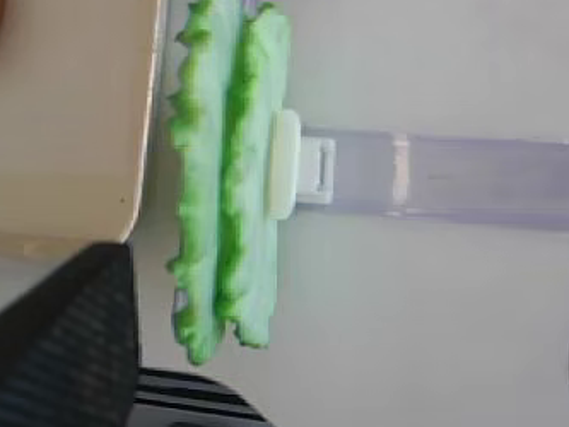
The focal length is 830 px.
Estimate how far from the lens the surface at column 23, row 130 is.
14.7 in
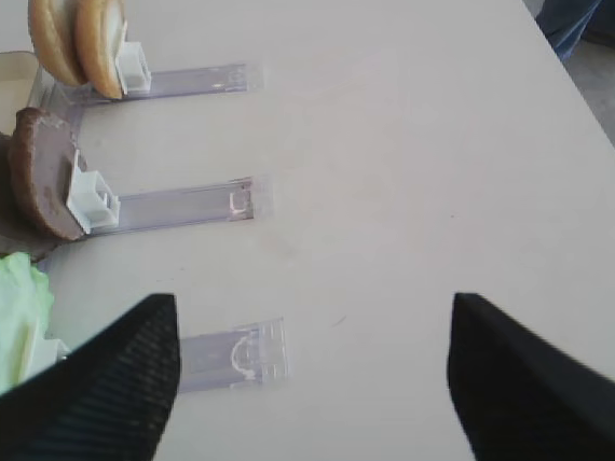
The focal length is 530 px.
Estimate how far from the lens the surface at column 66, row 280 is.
14.7 in
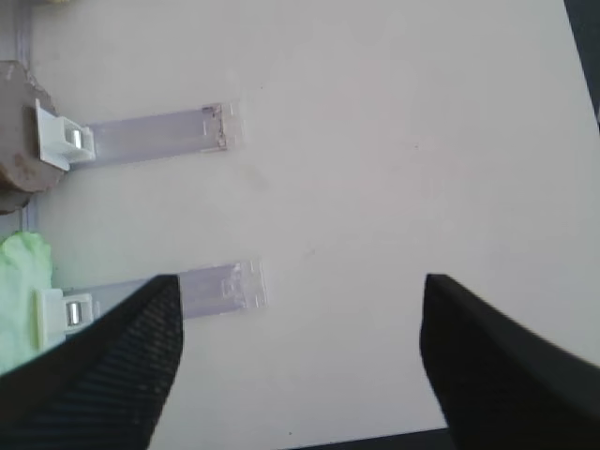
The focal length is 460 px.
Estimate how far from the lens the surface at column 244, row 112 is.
14.4 in
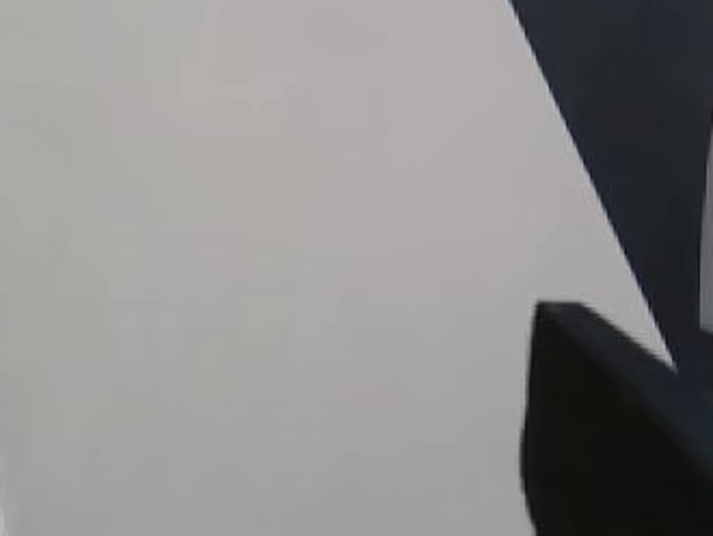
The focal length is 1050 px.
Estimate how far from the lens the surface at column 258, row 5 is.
19.3 in
